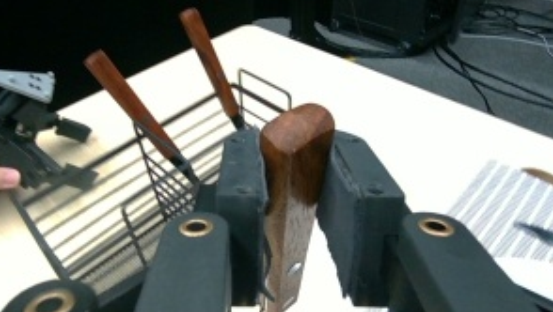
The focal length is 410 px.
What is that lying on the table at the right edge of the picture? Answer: It looks like a grey and white striped cloth.
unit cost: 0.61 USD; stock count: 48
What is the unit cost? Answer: 0.61 USD
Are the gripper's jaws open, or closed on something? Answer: Closed on a wooden handle
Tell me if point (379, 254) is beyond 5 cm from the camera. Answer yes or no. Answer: yes
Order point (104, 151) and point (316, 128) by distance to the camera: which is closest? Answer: point (316, 128)
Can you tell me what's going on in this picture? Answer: A dark gripper holds a wooden-handled item above a white table, with a wire rack holding two more wooden-handled items and a striped cloth nearby.
